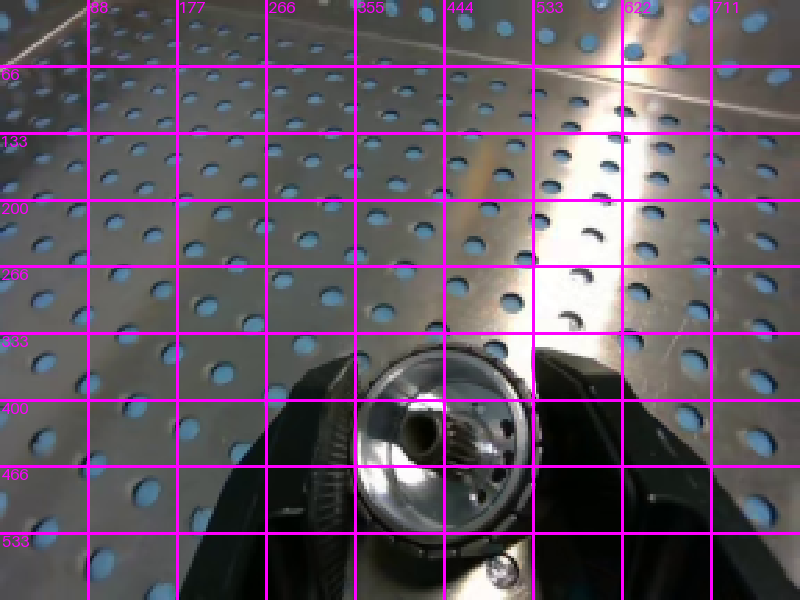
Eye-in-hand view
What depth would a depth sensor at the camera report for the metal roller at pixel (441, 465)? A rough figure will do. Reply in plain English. The camera depth at the metal roller at pixel (441, 465) is 9 cm.
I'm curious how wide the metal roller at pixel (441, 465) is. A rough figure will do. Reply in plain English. The span of the metal roller at pixel (441, 465) from edge to edge is 3 cm.
